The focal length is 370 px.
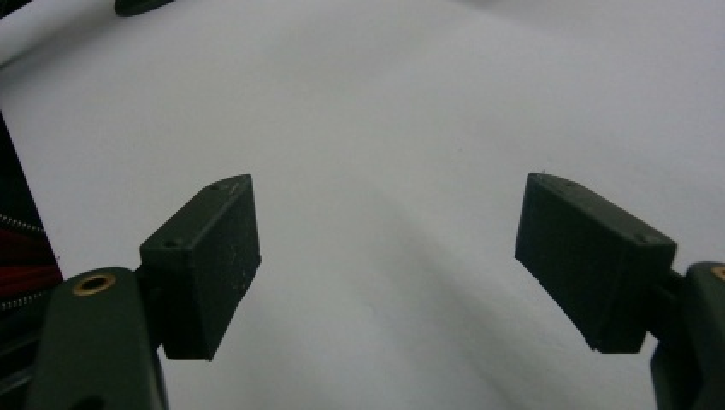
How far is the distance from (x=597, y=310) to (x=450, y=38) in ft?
0.65

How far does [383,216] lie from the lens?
170 mm

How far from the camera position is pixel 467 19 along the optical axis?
0.768ft

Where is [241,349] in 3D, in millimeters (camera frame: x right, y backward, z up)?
(-49, -152, -59)

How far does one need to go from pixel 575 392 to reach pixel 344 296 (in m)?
0.09

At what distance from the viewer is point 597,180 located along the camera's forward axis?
15.3 cm

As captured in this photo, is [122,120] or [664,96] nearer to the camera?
[664,96]

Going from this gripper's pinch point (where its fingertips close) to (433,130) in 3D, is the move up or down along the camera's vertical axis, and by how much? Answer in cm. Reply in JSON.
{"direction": "up", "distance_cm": 4.7}

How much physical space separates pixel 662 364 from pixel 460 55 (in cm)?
19.0

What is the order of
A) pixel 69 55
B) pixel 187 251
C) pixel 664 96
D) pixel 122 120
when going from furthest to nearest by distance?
pixel 69 55
pixel 122 120
pixel 664 96
pixel 187 251

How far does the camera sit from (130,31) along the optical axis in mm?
348

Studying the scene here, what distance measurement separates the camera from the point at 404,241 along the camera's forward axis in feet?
0.53

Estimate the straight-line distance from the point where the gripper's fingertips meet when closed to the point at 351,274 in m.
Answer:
0.05

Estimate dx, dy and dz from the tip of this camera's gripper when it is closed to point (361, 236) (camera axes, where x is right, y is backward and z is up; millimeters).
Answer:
(-9, -54, -5)

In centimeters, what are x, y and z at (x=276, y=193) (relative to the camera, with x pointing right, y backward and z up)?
(-4.4, -19.3, 0.6)

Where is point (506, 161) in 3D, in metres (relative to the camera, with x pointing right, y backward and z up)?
(0.067, -0.170, 0.020)

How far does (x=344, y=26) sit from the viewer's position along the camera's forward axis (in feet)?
0.86

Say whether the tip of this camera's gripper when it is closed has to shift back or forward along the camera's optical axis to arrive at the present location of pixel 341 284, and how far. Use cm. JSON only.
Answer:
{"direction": "forward", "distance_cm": 4.4}

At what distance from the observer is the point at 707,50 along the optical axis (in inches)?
6.95

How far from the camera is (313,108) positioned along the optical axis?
222mm

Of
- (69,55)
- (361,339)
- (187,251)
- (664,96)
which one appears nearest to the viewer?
(187,251)

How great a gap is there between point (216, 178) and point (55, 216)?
11.0cm

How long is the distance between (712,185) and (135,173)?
0.29m

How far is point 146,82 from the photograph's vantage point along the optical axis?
0.938 feet

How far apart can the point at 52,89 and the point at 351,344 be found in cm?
35.5

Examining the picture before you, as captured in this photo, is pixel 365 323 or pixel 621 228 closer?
pixel 621 228

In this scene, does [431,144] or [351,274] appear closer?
[351,274]
